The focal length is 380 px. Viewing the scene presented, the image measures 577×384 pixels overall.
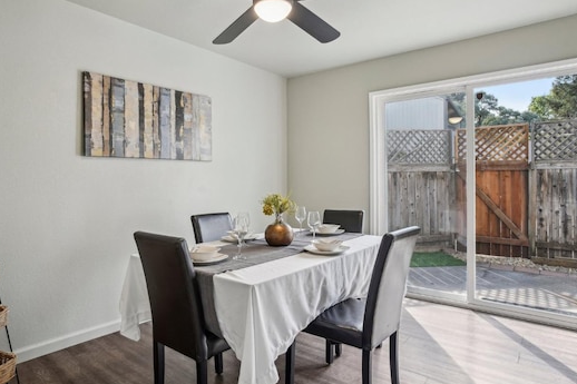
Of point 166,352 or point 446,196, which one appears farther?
point 446,196

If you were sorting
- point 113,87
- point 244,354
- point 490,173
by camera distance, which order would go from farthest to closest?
point 490,173 → point 113,87 → point 244,354

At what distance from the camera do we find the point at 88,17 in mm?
2815

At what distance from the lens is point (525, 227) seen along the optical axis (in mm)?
3613

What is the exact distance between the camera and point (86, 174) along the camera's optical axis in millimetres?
2855

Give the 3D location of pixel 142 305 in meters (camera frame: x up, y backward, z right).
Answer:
(-0.67, -2.25, -0.87)

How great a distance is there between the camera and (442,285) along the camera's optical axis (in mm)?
4007

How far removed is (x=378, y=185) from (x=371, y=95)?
0.99 metres

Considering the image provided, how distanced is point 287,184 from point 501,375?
306 cm

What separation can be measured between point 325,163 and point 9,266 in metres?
3.27

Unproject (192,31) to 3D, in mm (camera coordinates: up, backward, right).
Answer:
(1431, -3311, -860)

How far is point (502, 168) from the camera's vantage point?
145 inches

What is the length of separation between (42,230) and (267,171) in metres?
2.58

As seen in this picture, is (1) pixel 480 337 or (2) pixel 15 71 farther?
(1) pixel 480 337

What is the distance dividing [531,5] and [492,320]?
256 cm

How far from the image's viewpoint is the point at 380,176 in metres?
4.29

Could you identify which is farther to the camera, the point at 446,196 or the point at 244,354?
the point at 446,196

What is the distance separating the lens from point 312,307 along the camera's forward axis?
6.74 feet

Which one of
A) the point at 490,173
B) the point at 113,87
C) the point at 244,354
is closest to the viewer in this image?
the point at 244,354

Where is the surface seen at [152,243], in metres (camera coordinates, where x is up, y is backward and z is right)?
(-0.25, -1.82, -0.66)

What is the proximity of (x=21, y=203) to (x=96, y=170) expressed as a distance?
0.57m

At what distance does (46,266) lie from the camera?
2.64 meters

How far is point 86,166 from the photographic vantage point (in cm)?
285
